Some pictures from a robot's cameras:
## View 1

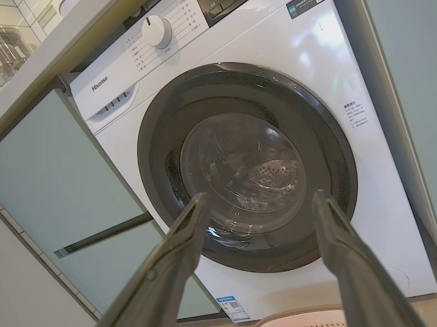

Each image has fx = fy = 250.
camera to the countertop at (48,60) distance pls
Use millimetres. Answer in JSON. {"value_mm": 577}
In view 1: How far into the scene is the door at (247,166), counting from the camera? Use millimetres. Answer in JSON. {"value_mm": 573}
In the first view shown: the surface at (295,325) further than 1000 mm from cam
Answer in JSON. {"value": false}
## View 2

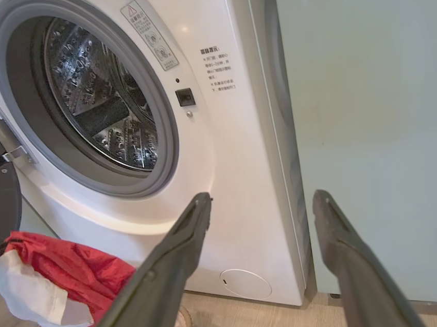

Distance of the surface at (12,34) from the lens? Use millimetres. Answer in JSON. {"value_mm": 405}
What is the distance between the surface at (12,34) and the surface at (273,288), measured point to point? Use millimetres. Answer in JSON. {"value_mm": 616}
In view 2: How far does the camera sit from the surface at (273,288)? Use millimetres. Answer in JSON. {"value_mm": 500}
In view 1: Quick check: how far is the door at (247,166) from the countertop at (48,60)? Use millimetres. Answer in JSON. {"value_mm": 479}
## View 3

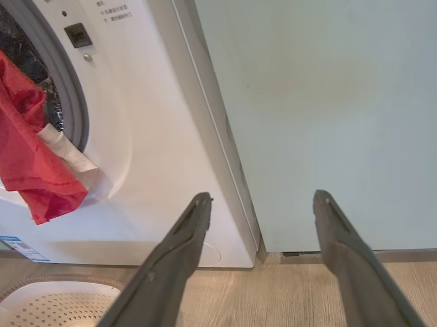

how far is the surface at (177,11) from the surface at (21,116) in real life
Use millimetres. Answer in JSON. {"value_mm": 244}
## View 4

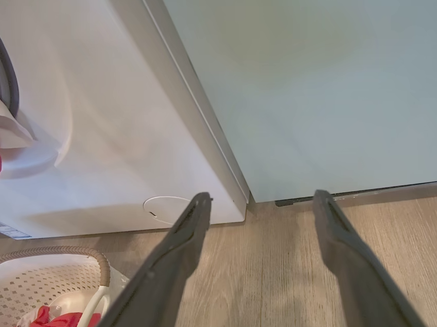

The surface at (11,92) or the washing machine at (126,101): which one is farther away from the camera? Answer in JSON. {"value": "surface at (11,92)"}
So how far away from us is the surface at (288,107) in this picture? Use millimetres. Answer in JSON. {"value_mm": 265}
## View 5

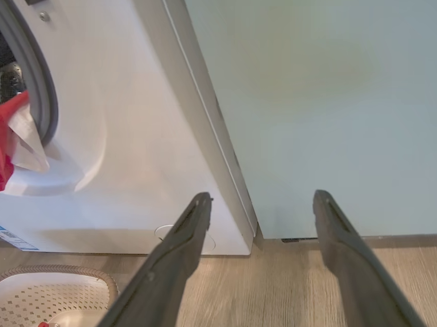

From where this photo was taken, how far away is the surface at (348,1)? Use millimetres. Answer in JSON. {"value_mm": 172}
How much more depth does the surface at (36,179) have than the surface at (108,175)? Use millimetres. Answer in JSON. {"value_mm": 75}
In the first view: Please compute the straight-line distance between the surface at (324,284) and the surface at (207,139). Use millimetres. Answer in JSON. {"value_mm": 477}
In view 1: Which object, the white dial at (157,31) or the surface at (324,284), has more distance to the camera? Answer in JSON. {"value": "surface at (324,284)"}
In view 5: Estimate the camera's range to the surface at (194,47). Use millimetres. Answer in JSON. {"value_mm": 236}
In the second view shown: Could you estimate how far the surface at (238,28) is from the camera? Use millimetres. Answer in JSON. {"value_mm": 251}
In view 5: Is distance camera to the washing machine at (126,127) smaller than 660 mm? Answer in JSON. {"value": true}
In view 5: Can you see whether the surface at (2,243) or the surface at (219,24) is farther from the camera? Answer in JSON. {"value": "surface at (2,243)"}
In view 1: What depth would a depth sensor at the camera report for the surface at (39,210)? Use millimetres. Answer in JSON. {"value_mm": 879}
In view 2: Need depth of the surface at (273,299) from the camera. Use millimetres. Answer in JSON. {"value_mm": 527}
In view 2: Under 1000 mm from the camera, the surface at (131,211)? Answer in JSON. {"value": true}
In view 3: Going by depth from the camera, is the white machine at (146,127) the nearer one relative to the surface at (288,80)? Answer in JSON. {"value": false}
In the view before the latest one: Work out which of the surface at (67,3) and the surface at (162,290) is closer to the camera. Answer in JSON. {"value": "surface at (162,290)"}
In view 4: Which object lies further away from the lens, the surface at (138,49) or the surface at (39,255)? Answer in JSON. {"value": "surface at (39,255)"}
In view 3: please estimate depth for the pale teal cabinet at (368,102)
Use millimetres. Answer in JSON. {"value_mm": 243}
